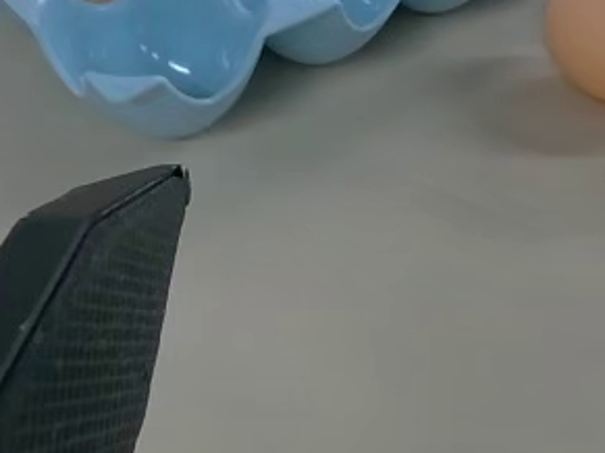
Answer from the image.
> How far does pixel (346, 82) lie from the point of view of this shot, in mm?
around 221 mm
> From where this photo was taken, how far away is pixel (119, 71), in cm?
around 20 cm
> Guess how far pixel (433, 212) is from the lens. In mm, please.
around 186 mm
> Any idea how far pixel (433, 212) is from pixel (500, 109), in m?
around 0.05 m
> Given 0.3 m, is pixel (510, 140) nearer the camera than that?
yes
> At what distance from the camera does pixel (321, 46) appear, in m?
around 0.20 m
